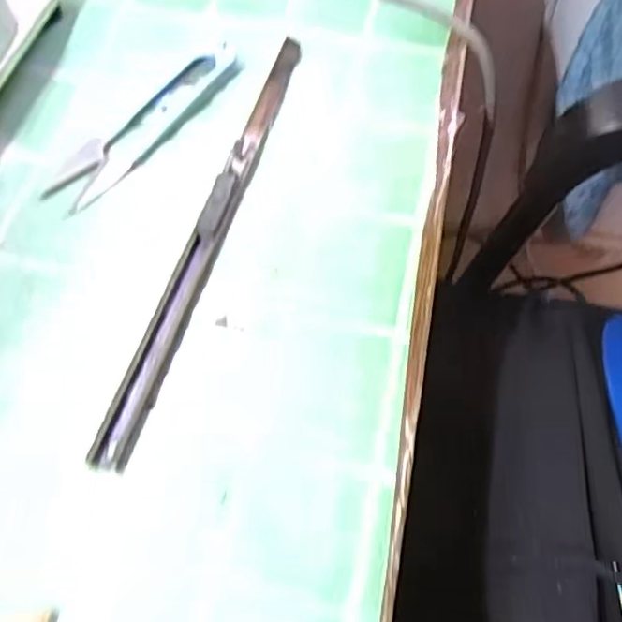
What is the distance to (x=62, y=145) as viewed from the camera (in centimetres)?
25.1

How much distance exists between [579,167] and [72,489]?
29.7 cm

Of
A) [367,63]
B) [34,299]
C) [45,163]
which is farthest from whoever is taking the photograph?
[367,63]

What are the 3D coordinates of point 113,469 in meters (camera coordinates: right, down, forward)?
(-0.061, 0.049, 0.184)

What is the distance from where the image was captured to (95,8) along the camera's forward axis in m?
0.281

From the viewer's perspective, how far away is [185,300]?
21.2cm

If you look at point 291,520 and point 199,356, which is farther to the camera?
point 199,356

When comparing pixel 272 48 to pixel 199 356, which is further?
pixel 272 48

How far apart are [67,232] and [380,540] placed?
15.8cm

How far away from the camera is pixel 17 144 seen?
0.250 m

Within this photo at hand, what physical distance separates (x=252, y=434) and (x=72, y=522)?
2.30 inches

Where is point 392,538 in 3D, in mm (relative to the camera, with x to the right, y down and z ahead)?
(24, 66, 174)

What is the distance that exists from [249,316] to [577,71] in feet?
1.583

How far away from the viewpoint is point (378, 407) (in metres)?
0.193

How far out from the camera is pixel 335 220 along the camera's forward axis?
0.229m

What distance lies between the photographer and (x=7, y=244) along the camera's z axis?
223mm

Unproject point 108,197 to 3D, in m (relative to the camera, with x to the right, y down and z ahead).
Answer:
(-0.080, -0.045, 0.236)

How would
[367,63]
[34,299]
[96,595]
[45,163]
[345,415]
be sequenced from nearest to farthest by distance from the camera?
1. [96,595]
2. [345,415]
3. [34,299]
4. [45,163]
5. [367,63]

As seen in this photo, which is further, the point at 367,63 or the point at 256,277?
the point at 367,63

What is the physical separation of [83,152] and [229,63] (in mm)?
73

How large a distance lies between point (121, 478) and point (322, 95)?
175 mm

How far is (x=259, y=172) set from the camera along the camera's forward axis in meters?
0.240

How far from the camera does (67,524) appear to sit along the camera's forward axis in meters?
0.178
